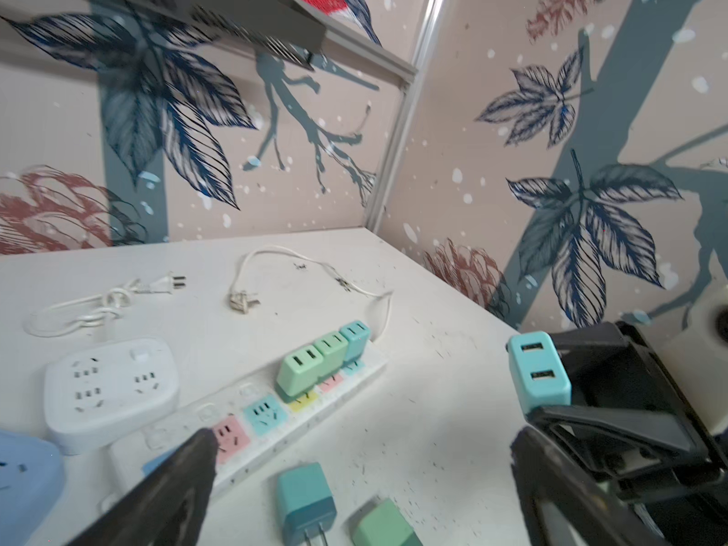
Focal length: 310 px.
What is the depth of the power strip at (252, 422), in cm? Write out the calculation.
True span ≈ 8.0 cm
Opposite edges: (233, 384), (270, 459)
Span in pixels = √((270 − 233)² + (459 − 384)²) = 84 px
Distance from the camera = focal length × true span / span in pixels = 310 × 8.0 / 84 = 29.5 cm
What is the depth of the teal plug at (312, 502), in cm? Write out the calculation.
True span ≈ 4.5 cm
Opposite edges: (278, 511), (332, 498)
Span in pixels = √((332 − 278)² + (511 − 498)²) = 56 px
Distance from the camera = focal length × true span / span in pixels = 310 × 4.5 / 56 = 24.9 cm
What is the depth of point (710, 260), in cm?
50.5
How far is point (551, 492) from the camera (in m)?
0.076
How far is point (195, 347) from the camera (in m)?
0.387
